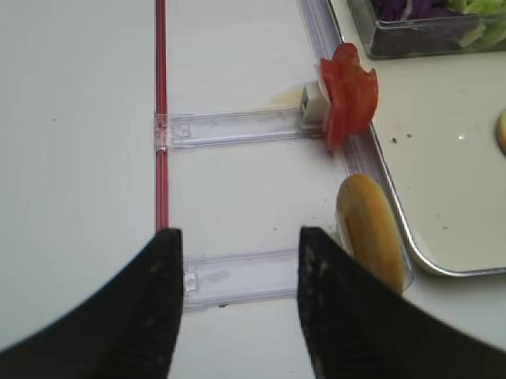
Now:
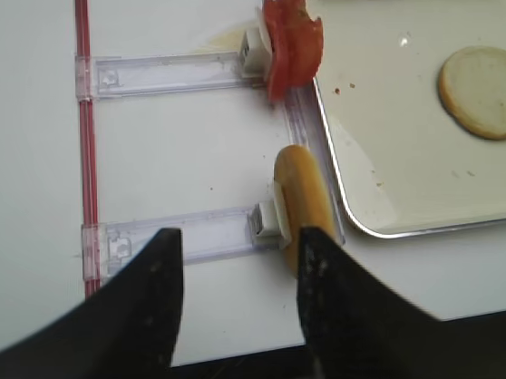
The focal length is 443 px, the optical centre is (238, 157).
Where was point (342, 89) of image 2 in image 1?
[399, 139]
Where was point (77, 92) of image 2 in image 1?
[155, 143]
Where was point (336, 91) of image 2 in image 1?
[393, 140]
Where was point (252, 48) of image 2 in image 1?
[311, 99]
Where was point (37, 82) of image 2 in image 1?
[121, 136]
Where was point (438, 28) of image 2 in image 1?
[491, 84]
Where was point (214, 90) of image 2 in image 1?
[276, 140]
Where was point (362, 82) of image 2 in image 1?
[419, 133]
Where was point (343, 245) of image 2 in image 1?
[411, 287]
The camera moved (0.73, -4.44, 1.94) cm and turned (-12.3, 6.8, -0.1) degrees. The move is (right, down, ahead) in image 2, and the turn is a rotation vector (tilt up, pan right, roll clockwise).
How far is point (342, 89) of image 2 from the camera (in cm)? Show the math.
Match in image 1: (399, 139)
Lens distortion: small
Corrected for the turn = (399, 139) rotated by (12.3, -6.8, 0.1) degrees = (346, 44)
Parallax in y = 44 - 89 = -45 px
Pixels from centre = 44 - 157 = -113 px
Depth = (focal length * move down - pixels from centre * move ahead) / parallax = (443 * (-4.44) - (-113) * 1.94) / (-45) = (-1966.92 - (-219.22)) / (-45) = -1747.7 / (-45) = 38.8 cm
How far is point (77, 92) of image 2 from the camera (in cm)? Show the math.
Match in image 1: (155, 143)
Lens distortion: small
Corrected for the turn = (155, 143) rotated by (12.3, -6.8, 0.1) degrees = (95, 43)
Parallax in y = 43 - 92 = -49 px
Pixels from centre = 43 - 157 = -114 px
Depth = (focal length * move down - pixels from centre * move ahead) / parallax = (443 * (-4.44) - (-114) * 1.94) / (-49) = (-1966.92 - (-221.16)) / (-49) = -1745.76 / (-49) = 35.6 cm
